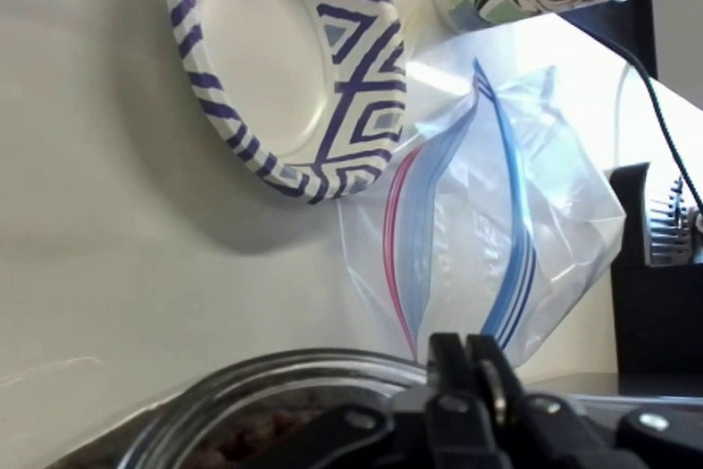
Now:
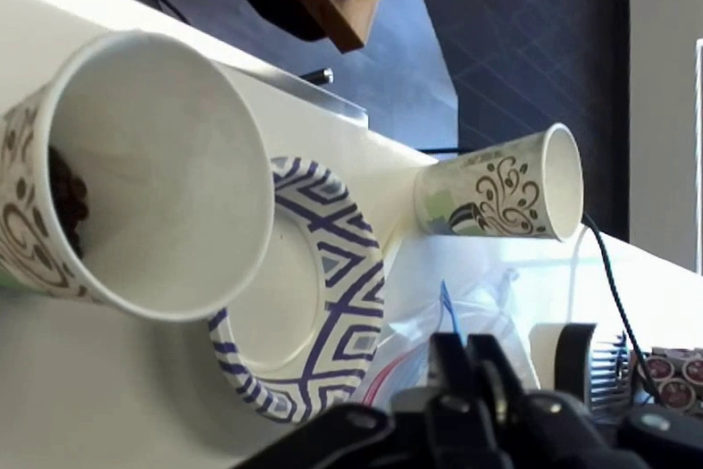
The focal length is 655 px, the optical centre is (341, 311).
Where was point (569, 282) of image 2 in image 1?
[613, 126]
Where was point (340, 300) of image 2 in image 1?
[353, 77]
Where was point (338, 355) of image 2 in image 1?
[356, 138]
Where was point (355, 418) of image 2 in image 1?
on the gripper
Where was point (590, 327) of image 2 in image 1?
[642, 167]
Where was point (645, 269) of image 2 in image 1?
[694, 124]
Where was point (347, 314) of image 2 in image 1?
[362, 91]
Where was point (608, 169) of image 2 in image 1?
hidden
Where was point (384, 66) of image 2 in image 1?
out of view
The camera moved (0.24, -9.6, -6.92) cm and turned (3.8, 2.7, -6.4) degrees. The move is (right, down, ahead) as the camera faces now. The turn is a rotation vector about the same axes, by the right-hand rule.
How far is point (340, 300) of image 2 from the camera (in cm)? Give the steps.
Same point in image 1: (353, 77)
Lens distortion: small
Without the rotation = (353, 77) rotated by (-3.8, -2.7, 6.4) degrees = (345, 126)
Shift in y = 126 - 300 = -174 px
Pixels from centre = 126 - 311 = -185 px
Depth = (focal length * move down - pixels from centre * move ahead) / shift = (655 * (-9.6) - (-185) * (-6.92)) / (-174) = (-6288 - 1280.2) / (-174) = -7568.2 / (-174) = 43.5 cm
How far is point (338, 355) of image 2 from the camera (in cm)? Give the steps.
Same point in image 1: (356, 138)
Lens distortion: small
Without the rotation = (356, 138) rotated by (-3.8, -2.7, 6.4) degrees = (342, 185)
Shift in y = 185 - 355 = -170 px
Pixels from centre = 185 - 311 = -126 px
Depth = (focal length * move down - pixels from centre * move ahead) / shift = (655 * (-9.6) - (-126) * (-6.92)) / (-170) = (-6288 - 871.92) / (-170) = -7159.92 / (-170) = 42.1 cm
